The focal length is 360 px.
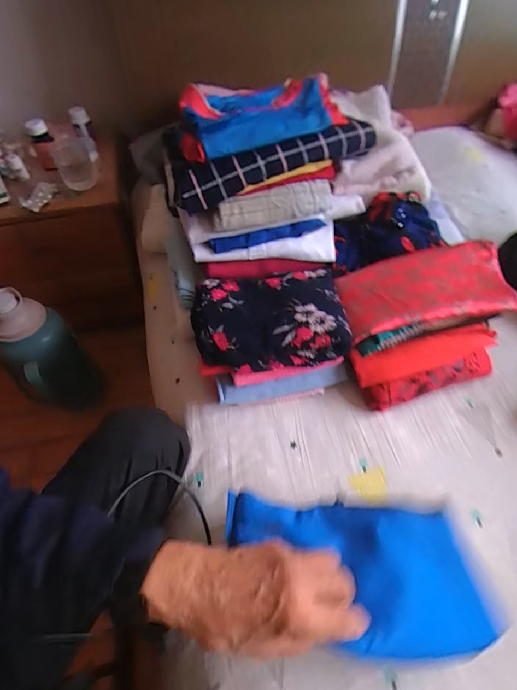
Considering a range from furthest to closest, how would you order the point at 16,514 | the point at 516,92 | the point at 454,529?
the point at 516,92 → the point at 454,529 → the point at 16,514

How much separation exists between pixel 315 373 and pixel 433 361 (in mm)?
182

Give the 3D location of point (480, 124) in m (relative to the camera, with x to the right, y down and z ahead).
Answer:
(0.688, -0.681, 1.127)

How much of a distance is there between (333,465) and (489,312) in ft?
1.079

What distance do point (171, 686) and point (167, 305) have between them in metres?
0.701

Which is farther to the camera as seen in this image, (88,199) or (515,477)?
(88,199)

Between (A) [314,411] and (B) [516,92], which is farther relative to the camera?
(B) [516,92]

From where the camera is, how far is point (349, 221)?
0.677 m

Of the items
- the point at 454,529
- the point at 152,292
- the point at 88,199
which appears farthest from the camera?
the point at 88,199

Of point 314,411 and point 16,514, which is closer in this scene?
point 16,514

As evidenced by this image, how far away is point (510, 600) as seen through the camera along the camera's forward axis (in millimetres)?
432

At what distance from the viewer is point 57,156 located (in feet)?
2.811

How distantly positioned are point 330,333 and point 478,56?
97.0 centimetres

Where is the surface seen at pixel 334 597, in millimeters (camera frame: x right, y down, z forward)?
(60, 199, 287)

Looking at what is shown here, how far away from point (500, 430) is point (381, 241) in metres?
0.367

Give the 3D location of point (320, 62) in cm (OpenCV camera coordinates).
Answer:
(11.5, -52.4, 67.5)

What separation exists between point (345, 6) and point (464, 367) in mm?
635

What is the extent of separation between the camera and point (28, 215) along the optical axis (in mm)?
812

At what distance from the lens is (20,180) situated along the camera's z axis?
88.0 centimetres

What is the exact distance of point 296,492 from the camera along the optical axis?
502 millimetres

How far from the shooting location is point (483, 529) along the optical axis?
0.478 m

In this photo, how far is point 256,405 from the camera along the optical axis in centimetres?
57.4

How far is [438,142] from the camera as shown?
3.190 ft
